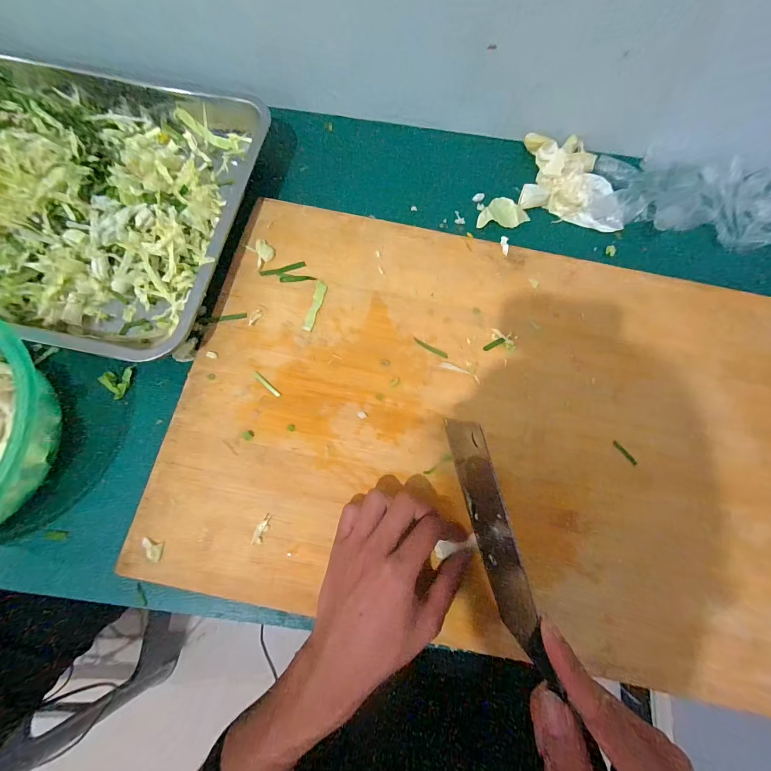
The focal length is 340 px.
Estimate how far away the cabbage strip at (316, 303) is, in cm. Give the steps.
Edges: (322, 282), (308, 332)
True size ≈ 5.6 cm
Size in the image = √((322 - 308)² + (332 - 282)²) = 52 px
Depth = focal length · true size / size in the image = 340 · 5.6 / 52 = 36.6 cm
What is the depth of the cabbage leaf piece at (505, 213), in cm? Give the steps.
Edges: (477, 217), (529, 218)
True size ≈ 6.5 cm
Size in the image = √((529 - 477)² + (218 - 217)²) = 52 px
Depth = focal length · true size / size in the image = 340 · 6.5 / 52 = 42.5 cm
